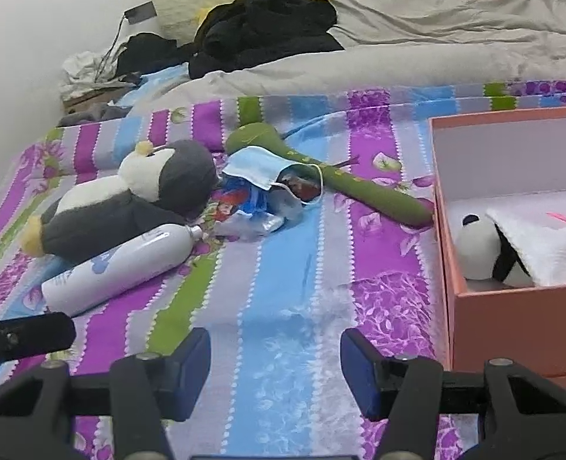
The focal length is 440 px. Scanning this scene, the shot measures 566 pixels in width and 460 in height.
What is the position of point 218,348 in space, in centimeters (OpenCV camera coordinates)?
(-6.4, 11.8, 41.9)

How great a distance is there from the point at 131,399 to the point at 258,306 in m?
0.388

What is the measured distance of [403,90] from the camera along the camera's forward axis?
740 millimetres

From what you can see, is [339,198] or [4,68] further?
[4,68]

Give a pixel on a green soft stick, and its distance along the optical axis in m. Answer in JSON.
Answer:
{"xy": [343, 180], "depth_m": 0.594}

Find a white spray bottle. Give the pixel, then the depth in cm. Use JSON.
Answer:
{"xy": [121, 271], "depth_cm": 53.2}

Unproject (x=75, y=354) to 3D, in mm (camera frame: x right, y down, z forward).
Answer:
(-244, 146, 457)

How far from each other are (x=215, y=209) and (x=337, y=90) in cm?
33.6

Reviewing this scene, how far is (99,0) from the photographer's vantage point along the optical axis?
1935 mm

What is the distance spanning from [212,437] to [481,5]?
117.4 cm

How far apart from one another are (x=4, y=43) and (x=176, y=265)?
1.558 metres

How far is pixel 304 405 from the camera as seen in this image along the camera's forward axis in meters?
0.341

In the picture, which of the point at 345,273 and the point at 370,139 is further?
the point at 370,139

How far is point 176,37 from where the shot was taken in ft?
6.438

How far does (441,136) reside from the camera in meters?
0.487

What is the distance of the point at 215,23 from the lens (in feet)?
3.949

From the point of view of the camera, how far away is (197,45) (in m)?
1.266

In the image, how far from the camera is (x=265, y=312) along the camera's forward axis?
0.436 meters

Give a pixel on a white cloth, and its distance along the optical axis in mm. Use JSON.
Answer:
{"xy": [548, 246], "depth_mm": 315}

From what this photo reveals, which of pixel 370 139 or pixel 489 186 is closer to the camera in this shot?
pixel 489 186

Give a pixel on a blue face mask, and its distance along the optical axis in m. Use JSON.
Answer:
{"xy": [256, 167], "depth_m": 0.600}

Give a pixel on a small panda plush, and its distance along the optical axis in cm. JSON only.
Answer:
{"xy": [484, 246], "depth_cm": 38.0}
